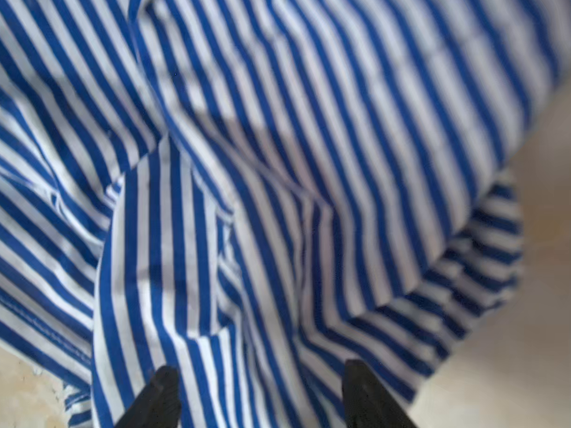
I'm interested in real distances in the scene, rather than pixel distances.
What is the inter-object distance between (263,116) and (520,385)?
0.137m

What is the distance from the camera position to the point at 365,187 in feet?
0.410

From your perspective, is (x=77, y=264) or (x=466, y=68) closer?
(x=466, y=68)

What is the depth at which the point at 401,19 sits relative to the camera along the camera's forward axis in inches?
4.33

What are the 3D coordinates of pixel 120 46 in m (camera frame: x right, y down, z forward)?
(-0.071, -0.068, 0.129)

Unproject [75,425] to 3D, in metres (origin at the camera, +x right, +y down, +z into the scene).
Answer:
(-0.120, 0.113, 0.172)

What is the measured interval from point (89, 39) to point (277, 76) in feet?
0.277

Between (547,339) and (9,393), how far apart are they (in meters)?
0.300

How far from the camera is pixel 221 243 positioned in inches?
5.07

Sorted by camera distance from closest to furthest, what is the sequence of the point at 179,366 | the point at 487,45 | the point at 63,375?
the point at 487,45, the point at 179,366, the point at 63,375

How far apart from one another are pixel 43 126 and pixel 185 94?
0.065 metres

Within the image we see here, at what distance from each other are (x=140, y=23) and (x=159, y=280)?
0.322ft

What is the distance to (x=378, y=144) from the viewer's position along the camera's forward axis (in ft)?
0.399

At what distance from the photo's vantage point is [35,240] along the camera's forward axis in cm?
14.6

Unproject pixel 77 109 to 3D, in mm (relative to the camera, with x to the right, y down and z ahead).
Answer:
(-92, -44, 132)

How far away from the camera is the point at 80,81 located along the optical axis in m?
0.132

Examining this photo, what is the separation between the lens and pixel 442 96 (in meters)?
0.114

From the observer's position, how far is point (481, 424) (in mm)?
130

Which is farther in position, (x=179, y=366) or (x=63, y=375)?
(x=63, y=375)

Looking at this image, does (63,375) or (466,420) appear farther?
(63,375)

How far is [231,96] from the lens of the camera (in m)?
0.124

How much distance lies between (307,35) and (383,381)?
0.410 ft

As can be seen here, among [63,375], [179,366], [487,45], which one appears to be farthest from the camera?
[63,375]
